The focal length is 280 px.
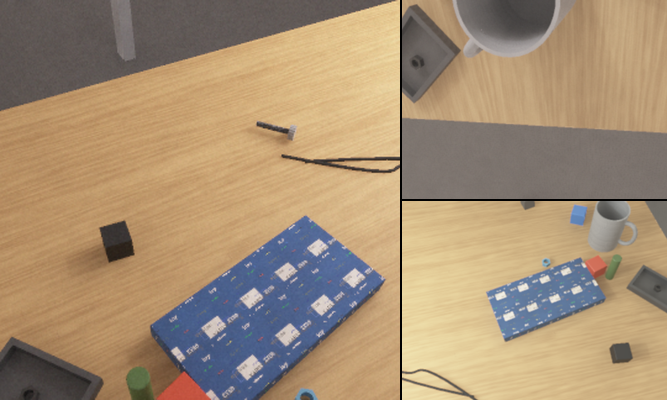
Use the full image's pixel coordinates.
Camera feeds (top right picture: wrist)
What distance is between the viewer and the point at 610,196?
159.0 cm

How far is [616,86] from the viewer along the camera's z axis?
31.7 centimetres

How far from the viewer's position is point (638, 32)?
28.8 cm

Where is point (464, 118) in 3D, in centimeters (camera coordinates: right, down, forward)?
(-10.1, 2.8, 39.1)

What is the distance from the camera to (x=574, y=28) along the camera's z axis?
0.988ft

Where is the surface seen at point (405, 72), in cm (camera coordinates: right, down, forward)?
(-17.9, -3.6, 37.8)

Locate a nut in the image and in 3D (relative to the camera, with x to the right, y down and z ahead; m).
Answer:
(414, 63), at (-0.159, -0.047, 0.364)

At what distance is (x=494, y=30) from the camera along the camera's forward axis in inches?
9.66

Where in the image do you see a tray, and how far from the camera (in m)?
[412, 45], 0.356 m

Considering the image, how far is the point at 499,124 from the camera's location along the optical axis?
156.7 cm

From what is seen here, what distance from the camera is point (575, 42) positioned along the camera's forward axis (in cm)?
30.7

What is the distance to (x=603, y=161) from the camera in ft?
4.917
